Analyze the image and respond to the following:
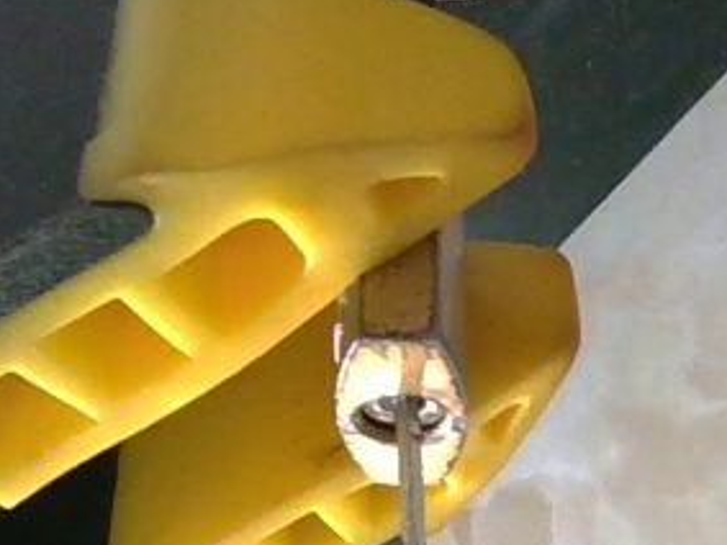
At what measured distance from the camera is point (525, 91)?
94 mm

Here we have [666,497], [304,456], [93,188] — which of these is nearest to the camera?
[93,188]

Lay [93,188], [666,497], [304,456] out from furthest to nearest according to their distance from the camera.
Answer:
[666,497] > [304,456] > [93,188]

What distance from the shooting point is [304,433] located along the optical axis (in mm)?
113

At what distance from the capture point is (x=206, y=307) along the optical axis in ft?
0.275

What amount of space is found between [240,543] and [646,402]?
7.7cm

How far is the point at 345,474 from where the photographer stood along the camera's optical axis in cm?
10.9

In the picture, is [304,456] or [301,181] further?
[304,456]

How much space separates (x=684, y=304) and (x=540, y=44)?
0.047 m

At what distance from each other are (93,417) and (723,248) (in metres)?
0.102

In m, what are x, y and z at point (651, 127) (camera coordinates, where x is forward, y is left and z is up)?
(0.175, -0.050, 0.025)

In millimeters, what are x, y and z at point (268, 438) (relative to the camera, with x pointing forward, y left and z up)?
(115, 11, -19)

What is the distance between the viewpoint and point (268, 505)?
110 millimetres

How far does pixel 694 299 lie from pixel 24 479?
0.344 feet

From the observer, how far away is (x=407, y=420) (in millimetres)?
92

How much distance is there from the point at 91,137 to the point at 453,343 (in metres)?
0.035

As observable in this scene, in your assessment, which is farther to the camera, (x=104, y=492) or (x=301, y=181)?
(x=104, y=492)

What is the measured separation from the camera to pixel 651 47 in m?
0.159

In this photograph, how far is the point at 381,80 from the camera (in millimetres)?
87

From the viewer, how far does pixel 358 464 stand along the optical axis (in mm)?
108

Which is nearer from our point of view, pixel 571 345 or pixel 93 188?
pixel 93 188

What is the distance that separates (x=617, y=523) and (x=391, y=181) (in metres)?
0.095

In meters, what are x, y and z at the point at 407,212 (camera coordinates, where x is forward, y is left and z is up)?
(0.086, -0.004, 0.005)
